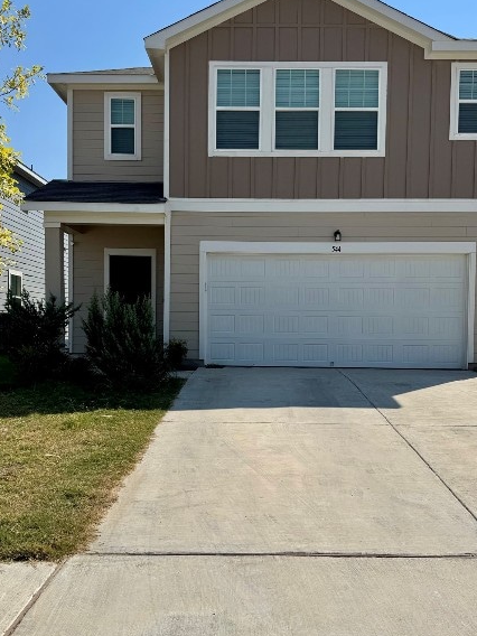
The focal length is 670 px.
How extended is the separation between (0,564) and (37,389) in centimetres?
646

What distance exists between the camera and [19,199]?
6.71 m

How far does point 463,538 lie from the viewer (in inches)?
178

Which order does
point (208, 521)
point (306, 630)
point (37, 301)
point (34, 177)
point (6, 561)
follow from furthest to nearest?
point (34, 177)
point (37, 301)
point (208, 521)
point (6, 561)
point (306, 630)

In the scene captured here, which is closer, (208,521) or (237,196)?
(208,521)

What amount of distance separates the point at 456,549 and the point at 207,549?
5.29ft

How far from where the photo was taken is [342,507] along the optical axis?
16.7ft

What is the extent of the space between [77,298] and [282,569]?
11.4 meters

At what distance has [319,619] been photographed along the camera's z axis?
11.1 feet

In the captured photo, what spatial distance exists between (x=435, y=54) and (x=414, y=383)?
590 centimetres

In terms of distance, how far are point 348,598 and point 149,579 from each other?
1141 mm

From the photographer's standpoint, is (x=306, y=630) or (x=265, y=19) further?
(x=265, y=19)

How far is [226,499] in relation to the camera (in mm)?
5278

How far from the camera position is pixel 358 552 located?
13.9 ft

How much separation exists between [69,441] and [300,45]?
342 inches

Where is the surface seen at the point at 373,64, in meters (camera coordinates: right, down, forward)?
(2.42, -4.54, 12.29)

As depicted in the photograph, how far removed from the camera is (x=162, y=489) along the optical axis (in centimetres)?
553

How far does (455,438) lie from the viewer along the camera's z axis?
23.9 feet

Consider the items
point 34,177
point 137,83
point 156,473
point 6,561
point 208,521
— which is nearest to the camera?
point 6,561

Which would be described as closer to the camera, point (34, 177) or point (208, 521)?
point (208, 521)

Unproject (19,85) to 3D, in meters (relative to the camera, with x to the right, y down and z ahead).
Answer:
(-2.01, -2.13, 6.27)

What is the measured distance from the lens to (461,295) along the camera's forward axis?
40.9 ft

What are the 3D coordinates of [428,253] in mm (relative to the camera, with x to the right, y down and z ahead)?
(3459, -1168, 12348)
